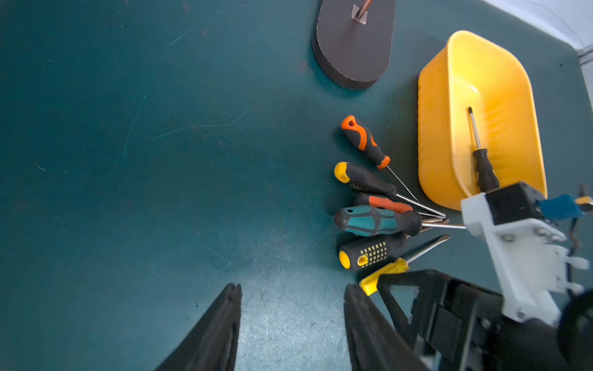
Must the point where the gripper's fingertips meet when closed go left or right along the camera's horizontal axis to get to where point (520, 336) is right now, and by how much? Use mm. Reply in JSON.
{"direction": "right", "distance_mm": 134}

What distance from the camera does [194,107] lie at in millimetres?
236

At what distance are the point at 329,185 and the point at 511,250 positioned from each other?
165 millimetres

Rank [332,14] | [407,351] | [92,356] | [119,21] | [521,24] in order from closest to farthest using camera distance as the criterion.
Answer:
[407,351] → [92,356] → [119,21] → [332,14] → [521,24]

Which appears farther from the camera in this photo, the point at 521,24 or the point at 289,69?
the point at 521,24

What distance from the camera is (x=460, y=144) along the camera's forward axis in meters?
0.34

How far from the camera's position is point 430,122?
290 millimetres

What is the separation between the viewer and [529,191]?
0.15m

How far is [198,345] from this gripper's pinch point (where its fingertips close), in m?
0.04

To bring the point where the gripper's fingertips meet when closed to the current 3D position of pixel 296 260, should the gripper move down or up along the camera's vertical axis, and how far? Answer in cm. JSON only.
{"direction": "down", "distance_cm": 3.3}

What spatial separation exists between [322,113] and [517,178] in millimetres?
295

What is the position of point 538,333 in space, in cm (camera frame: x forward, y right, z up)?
(11.8, 14.0, -8.1)

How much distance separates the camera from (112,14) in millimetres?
232

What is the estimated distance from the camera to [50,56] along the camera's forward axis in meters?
0.21

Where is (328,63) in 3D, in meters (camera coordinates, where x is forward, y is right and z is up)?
(0.280, 0.046, 0.149)

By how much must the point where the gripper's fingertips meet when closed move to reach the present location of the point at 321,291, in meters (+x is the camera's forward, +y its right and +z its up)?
(0.139, 0.031, -0.066)

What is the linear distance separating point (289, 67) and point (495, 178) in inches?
13.40

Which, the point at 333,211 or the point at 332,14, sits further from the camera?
the point at 332,14

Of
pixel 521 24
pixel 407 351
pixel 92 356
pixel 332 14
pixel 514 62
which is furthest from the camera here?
pixel 521 24

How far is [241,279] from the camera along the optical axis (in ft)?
0.71

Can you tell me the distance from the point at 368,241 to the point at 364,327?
0.18 m

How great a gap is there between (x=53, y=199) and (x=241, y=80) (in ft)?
0.70

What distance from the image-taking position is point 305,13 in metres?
0.31

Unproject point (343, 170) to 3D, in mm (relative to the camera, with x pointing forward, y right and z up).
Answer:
(249, 59, 13)

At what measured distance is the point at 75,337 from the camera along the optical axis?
6.83 inches

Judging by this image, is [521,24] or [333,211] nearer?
[333,211]

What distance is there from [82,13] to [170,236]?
0.811 ft
